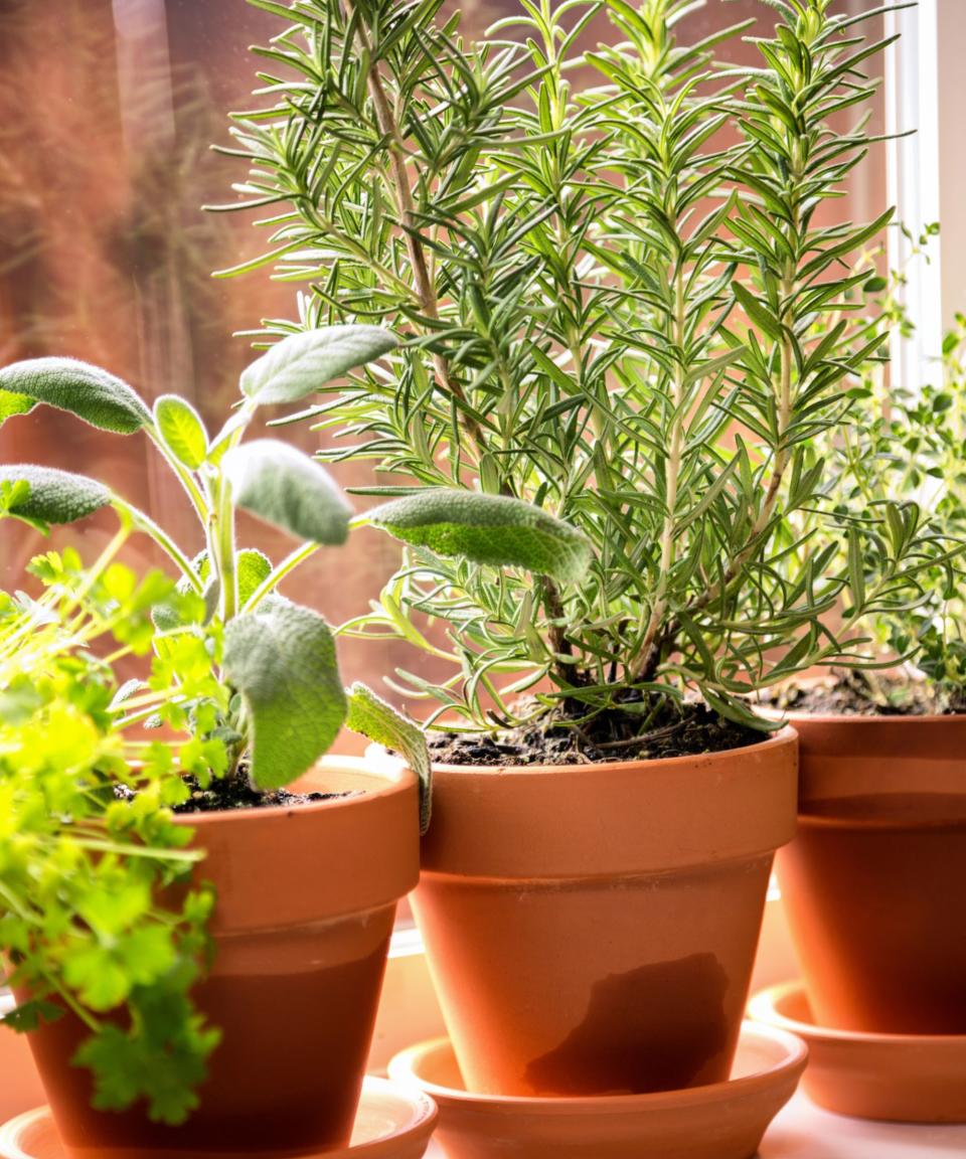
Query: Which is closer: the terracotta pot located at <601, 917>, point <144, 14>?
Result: Should be the terracotta pot located at <601, 917>.
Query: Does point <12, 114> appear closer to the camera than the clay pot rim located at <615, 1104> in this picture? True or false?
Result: False.
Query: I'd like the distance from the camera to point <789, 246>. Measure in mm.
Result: Its depth is about 757mm.
